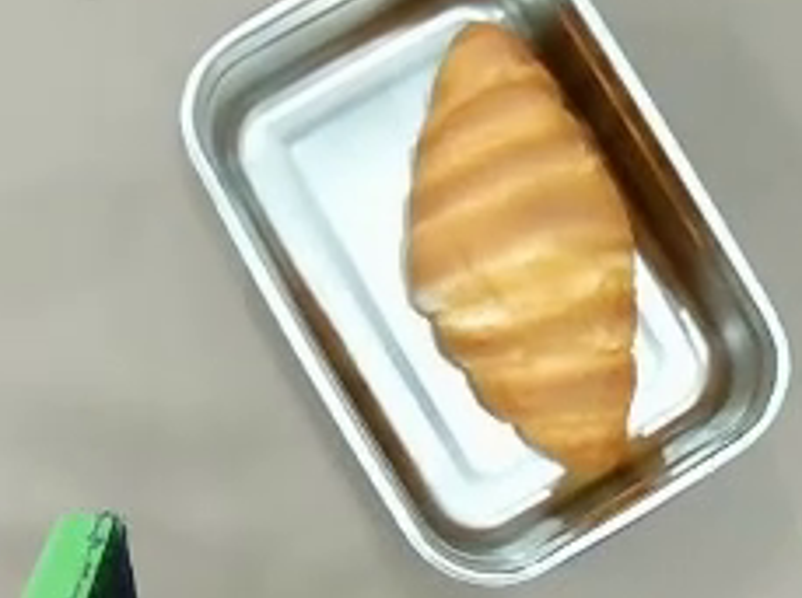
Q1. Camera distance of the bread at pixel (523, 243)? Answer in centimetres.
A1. Around 38cm.

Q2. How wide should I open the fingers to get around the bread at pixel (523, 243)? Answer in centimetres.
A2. Around 7cm.

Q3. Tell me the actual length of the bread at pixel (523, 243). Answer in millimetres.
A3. Around 124mm.

